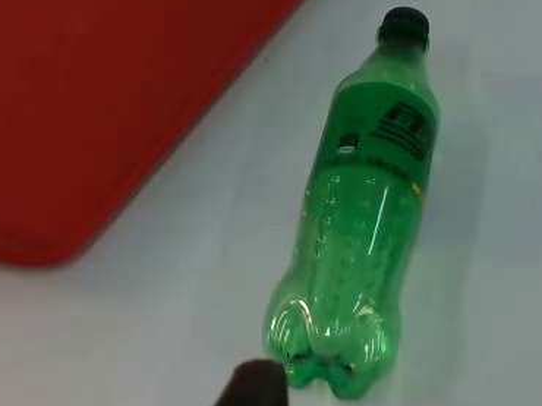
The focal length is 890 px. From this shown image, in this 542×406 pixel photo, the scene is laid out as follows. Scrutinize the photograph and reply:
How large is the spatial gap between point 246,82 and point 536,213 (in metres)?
0.20

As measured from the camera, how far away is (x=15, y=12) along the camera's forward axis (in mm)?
620

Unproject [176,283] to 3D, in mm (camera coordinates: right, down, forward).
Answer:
(-49, 42, 474)

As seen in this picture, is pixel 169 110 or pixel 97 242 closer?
pixel 97 242

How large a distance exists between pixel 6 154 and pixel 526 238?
0.30m

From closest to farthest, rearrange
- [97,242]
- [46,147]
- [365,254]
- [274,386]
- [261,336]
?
1. [274,386]
2. [365,254]
3. [261,336]
4. [97,242]
5. [46,147]

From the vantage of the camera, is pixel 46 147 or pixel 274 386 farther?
pixel 46 147

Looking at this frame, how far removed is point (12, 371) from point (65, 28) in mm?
251

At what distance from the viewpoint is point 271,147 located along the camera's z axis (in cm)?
52.7

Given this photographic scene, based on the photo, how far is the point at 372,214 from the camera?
0.42 m

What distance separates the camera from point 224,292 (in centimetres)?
46.8

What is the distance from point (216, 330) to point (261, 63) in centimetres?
19.6

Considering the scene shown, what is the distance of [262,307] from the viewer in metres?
0.46

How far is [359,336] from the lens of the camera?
1.307 feet

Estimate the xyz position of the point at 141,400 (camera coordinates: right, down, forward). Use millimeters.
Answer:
(-61, 94, 434)

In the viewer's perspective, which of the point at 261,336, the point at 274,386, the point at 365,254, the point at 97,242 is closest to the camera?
the point at 274,386

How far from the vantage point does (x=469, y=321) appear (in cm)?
44.3

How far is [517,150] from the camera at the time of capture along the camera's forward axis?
50.8cm

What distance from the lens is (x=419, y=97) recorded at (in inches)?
18.43

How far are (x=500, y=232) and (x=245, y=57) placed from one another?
197mm

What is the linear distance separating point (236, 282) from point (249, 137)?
0.338ft

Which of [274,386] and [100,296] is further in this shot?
[100,296]

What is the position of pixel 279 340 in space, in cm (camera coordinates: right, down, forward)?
(0.4, 6.3, 41.0)
